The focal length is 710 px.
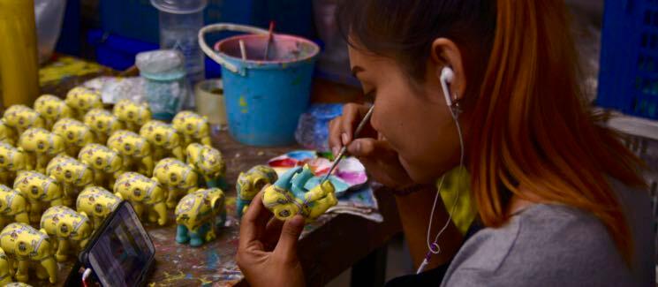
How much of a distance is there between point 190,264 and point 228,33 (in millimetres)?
1027

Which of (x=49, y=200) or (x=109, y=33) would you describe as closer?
(x=49, y=200)

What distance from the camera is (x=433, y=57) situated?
0.86 meters

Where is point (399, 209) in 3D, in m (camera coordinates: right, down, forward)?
(0.13, 0.13, 1.33)

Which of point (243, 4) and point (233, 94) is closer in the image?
point (233, 94)

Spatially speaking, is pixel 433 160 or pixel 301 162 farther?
pixel 301 162

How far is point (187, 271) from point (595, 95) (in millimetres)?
1035

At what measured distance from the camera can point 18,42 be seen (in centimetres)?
179

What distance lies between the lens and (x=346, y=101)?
2.17 metres

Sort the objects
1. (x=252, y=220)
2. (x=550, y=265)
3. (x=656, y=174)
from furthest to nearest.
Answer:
(x=656, y=174) > (x=252, y=220) > (x=550, y=265)

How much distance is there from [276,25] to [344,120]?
92cm

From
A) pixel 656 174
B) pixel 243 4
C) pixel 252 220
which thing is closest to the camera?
pixel 252 220

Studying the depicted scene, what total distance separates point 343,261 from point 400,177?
0.28 m

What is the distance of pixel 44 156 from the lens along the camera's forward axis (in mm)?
1467

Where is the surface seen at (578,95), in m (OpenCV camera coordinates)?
(0.33, -0.06, 0.94)

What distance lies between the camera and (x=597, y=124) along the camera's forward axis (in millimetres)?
1003

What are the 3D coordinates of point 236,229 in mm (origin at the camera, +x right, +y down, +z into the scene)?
(-179, 166, 1362)

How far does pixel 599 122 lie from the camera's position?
101cm

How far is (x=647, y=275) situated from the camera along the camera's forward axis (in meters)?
0.99

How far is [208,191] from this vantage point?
1291 mm

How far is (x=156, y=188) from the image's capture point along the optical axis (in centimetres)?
130

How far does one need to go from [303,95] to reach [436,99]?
35.8 inches

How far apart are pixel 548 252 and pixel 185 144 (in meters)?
0.96
